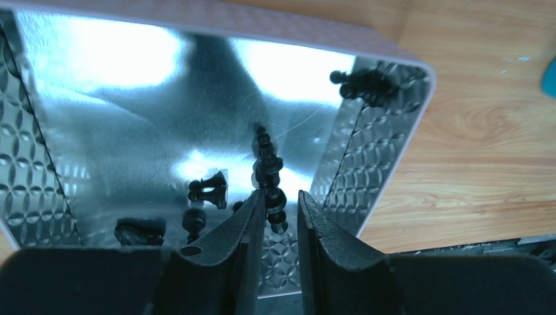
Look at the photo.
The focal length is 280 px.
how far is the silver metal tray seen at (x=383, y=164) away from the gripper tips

58 millimeters.

